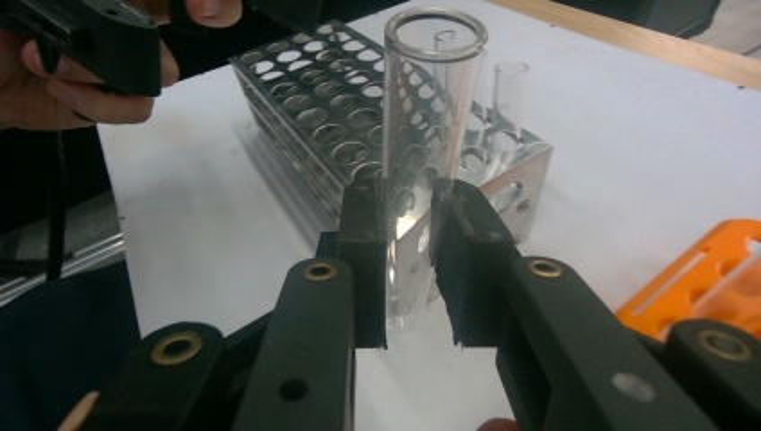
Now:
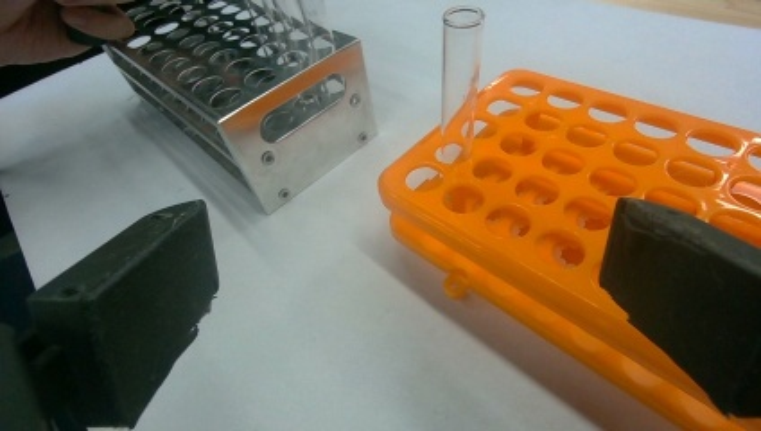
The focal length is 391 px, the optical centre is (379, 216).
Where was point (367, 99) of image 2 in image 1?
[534, 205]
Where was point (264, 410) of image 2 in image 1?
out of view
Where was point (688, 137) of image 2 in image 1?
out of view
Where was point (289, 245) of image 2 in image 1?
[426, 371]
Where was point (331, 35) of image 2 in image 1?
[517, 132]
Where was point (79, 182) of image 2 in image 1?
[193, 220]
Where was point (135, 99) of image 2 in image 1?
[253, 128]
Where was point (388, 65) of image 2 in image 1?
hidden
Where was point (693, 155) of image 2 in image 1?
out of view
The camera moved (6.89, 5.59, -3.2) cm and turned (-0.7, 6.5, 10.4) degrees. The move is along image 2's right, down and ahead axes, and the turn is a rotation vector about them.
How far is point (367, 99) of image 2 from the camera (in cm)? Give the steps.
Same point in image 1: (534, 205)
Lens distortion: small
Without the rotation = (534, 205) rotated by (0.7, -6.5, -10.4) degrees = (480, 178)
Disparity in x = 480 - 367 = 113 px
Pixels from centre = 480 - 379 = 101 px
Depth = (focal length * move right - pixels from centre * move ahead) / disparity = (391 * 6.89 - 101 * (-3.2)) / 113 = (2693.99 - (-323.2)) / 113 = 3017.19 / 113 = 26.7 cm
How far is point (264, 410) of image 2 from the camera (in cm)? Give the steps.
Same point in image 1: out of view, so can't triangulate
Depth by eye ~ 17.3 cm
